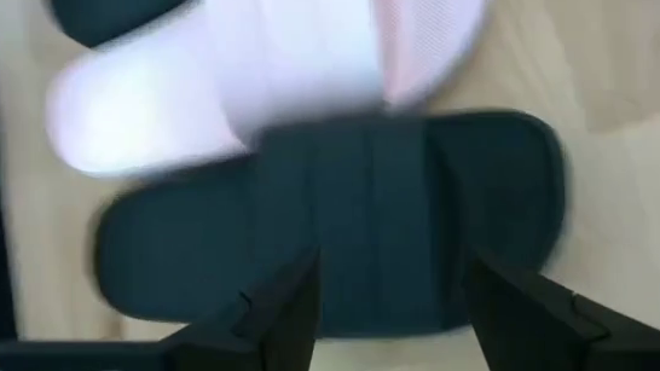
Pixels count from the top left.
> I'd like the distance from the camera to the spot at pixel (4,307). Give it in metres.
About 0.294 metres
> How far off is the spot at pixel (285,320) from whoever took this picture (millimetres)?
About 69 millimetres
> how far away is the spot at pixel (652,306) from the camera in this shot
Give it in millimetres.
About 152 millimetres
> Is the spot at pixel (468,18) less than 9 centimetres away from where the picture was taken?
No
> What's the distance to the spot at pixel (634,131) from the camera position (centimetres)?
About 16.1 centimetres
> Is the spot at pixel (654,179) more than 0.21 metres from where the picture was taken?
No
